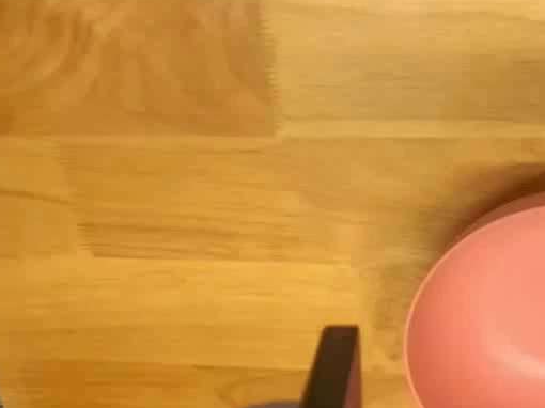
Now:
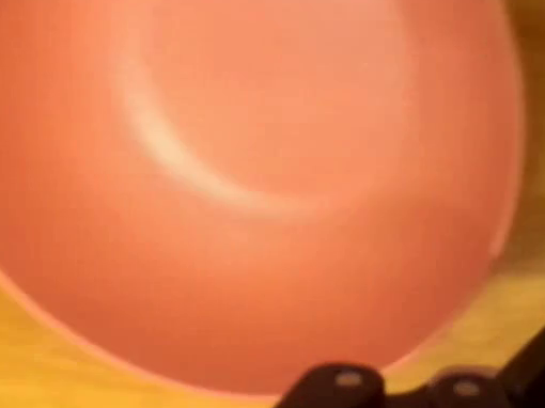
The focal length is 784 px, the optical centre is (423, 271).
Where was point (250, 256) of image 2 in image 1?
[536, 398]
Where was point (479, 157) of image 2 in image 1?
out of view
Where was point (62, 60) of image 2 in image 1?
[444, 297]
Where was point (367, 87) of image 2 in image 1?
out of view
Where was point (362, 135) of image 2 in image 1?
out of view
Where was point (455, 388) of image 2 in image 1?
on the gripper
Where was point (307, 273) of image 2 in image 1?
out of view
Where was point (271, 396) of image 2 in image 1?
out of view
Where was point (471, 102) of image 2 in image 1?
out of view
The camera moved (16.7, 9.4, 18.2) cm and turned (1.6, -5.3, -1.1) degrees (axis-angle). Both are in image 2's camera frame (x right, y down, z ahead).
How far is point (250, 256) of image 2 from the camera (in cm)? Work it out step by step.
Match in image 1: (536, 398)
Lens distortion: small
With the camera's turn undone = (536, 398) rotated by (-1.6, 5.3, 1.1) degrees = (609, 426)
Disparity in x = 609 - 250 = 359 px
Pixels from centre = 609 - 423 = 186 px
Depth = (focal length * move right - pixels from centre * move ahead) / disparity = (784 * 16.7 - 186 * 18.2) / 359 = (13092.8 - 3385.2) / 359 = 9707.6 / 359 = 27.0 cm
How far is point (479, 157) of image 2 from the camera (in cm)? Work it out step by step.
Match in image 1: out of view, so can't triangulate
Depth ≈ 21.9 cm
